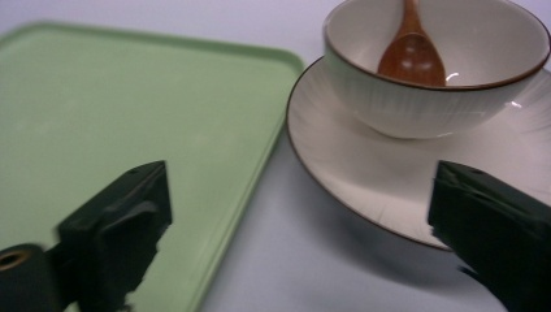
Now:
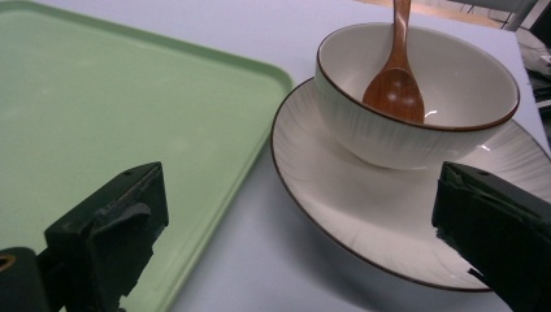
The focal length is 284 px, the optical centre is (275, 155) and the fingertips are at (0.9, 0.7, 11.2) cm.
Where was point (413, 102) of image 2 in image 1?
[432, 65]
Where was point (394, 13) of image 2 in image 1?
out of view
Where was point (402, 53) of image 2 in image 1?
[414, 17]
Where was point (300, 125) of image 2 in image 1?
[315, 105]
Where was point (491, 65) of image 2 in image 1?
[515, 14]
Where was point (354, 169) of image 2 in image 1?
[374, 144]
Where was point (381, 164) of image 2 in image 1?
[402, 135]
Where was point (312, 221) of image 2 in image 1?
[336, 200]
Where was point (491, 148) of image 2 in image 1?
[524, 105]
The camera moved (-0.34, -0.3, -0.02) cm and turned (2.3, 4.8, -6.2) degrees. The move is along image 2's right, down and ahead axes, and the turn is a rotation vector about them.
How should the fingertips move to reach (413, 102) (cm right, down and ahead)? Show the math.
Match in image 1: (432, 65)
Lens distortion: small
With the camera's turn undone = (432, 65) rotated by (-2.3, -4.8, 6.2) degrees = (408, 96)
Disparity in y = 96 - 102 = -6 px, too small to triangulate
Estimated depth ~ 19.1 cm
Right of the camera = (x - centre x) * depth / focal length = (413 - 275) * 19.1 / 284 = 9.3 cm
Down from the camera = (y - centre y) * depth / focal length = (102 - 155) * 19.1 / 284 = -3.6 cm
Offset = (right, down, depth) - fingertips = (9.3, -3.6, 19.1) - (0.9, 0.7, 11.2) = (8.4, -4.3, 7.9) cm
Is that point where the fingertips would close? no
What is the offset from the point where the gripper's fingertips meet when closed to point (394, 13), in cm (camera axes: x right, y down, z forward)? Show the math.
Match in image 1: out of view, so can't triangulate
Estimated depth ~ 20.7 cm
Right of the camera ~ 8.8 cm
Down from the camera ~ -10.5 cm
Offset = (right, down, depth) - fingertips = (8.8, -10.5, 20.7) - (0.9, 0.7, 11.2) = (7.9, -11.2, 9.5) cm
Is that point where the fingertips would close? no
